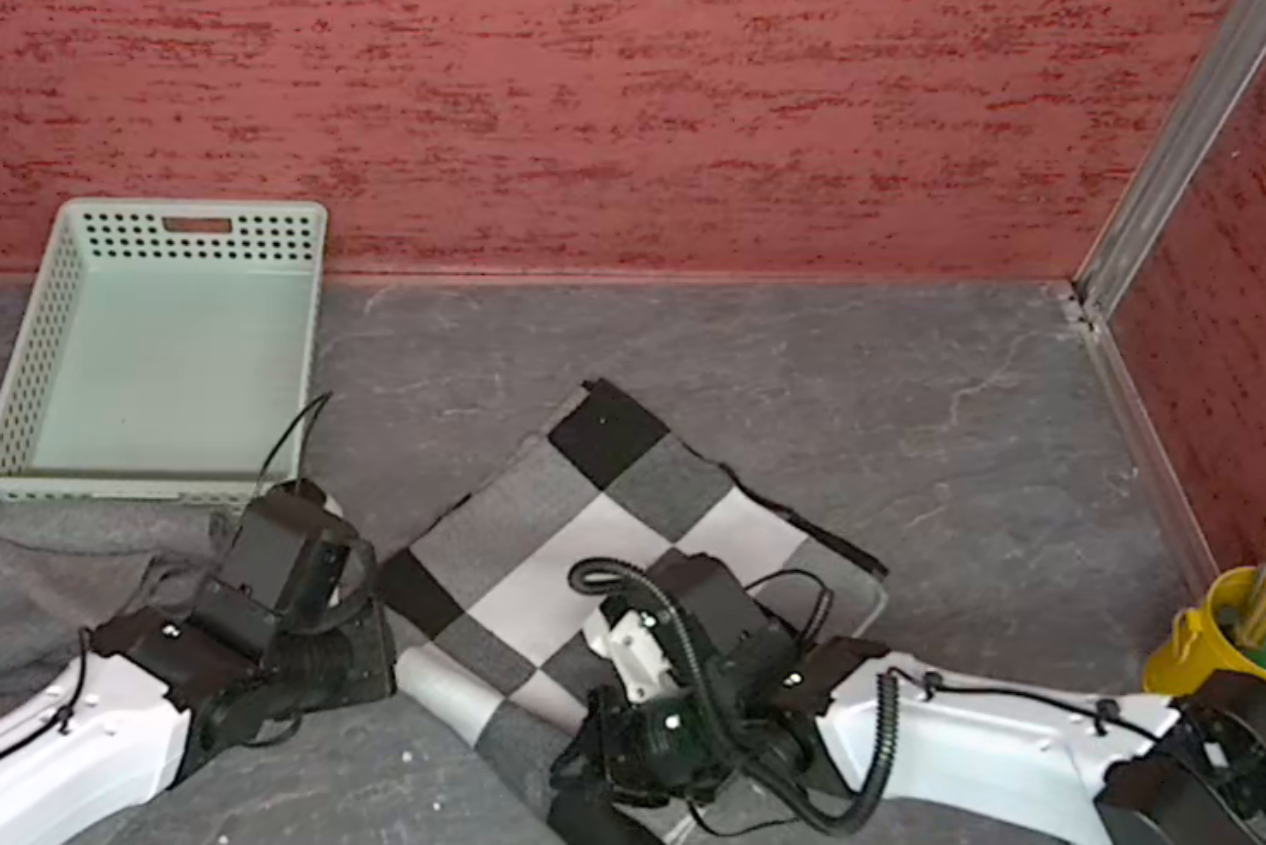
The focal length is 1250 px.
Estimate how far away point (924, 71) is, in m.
1.076
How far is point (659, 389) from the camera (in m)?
1.163
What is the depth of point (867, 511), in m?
1.069
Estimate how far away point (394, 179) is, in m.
1.166
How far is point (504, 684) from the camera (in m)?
0.949
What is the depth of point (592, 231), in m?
1.218
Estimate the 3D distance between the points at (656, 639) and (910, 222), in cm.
64.2
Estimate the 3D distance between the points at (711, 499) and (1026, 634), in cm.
26.8
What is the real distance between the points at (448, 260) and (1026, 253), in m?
0.582
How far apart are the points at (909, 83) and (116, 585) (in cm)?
78.8
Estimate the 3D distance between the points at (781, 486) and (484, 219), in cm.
37.8
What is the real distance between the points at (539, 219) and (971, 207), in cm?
41.4
